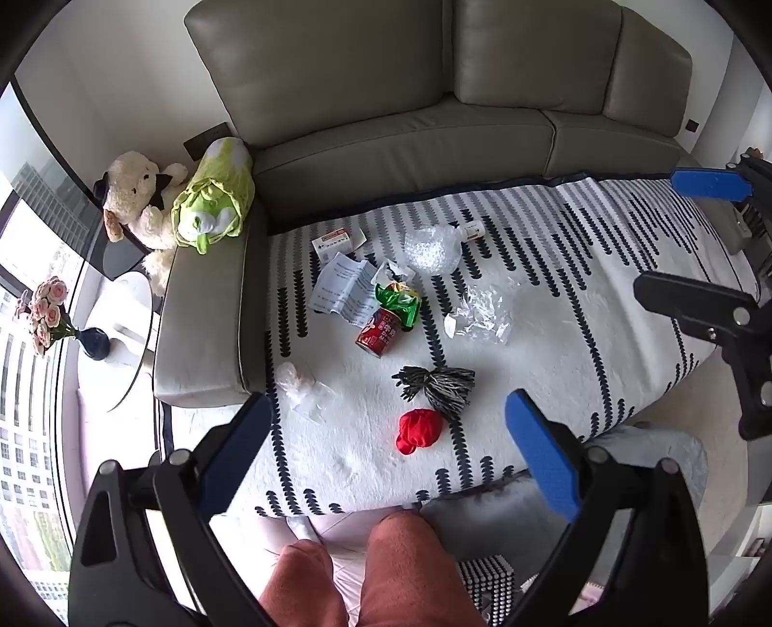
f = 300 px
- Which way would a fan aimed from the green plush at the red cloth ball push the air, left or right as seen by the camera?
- right
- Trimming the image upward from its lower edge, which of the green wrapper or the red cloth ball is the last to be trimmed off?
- the green wrapper
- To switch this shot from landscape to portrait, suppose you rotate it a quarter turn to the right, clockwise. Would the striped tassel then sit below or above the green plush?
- below
